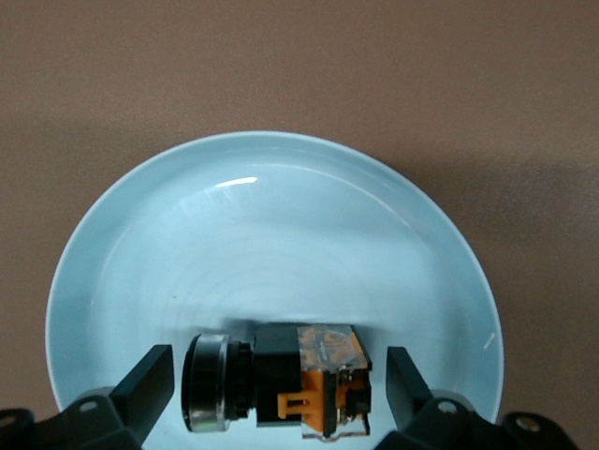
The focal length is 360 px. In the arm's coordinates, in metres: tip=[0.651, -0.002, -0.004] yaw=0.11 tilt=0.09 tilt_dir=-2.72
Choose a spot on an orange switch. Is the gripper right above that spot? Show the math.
Orange switch: pixel (299, 377)
Going straight down, the gripper lands at: (279, 366)
Gap right in the picture ≈ 0.013 m
Gap up in the picture ≈ 0.014 m (measured in the arm's xy plane; from this camera angle, the point appears below the landing spot)
Picture right, in the arm's axes = (cos(yaw), sin(yaw)) = (cos(0.11), sin(0.11)) = (0.994, 0.110)
Picture up, in the arm's axes = (-sin(yaw), cos(yaw)) = (-0.110, 0.994)
Move = gap right × picture right + gap up × picture up = 0.013 × (0.994, 0.110) + 0.014 × (-0.110, 0.994) = (0.011, 0.015) m
New position = tip + move = (0.651, -0.002) + (0.011, 0.015) = (0.662, 0.013) m
Length of the move = √(0.011² + 0.015²) = 0.019 m
Lined up (within 0.02 m)? 0.019 < 0.02, so yes
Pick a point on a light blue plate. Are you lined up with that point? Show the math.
Light blue plate: pixel (271, 225)
Going straight down, the gripper lands at: (279, 366)
Gap right in the picture ≈ 0.000 m
Gap up in the picture ≈ 0.065 m
Picture right, in the arm's axes = (cos(yaw), sin(yaw)) = (cos(0.11), sin(0.11)) = (0.994, 0.110)
Picture up, in the arm's axes = (-sin(yaw), cos(yaw)) = (-0.110, 0.994)
Move = gap right × picture right + gap up × picture up = 0.000 × (0.994, 0.110) + 0.065 × (-0.110, 0.994) = (-0.007, 0.065) m
New position = tip + move = (0.651, -0.002) + (-0.007, 0.065) = (0.644, 0.063) m
Length of the move = √((-0.007)² + 0.065²) = 0.065 m
Lined up (within 0.02 m)? 0.065 ≥ 0.02, so no
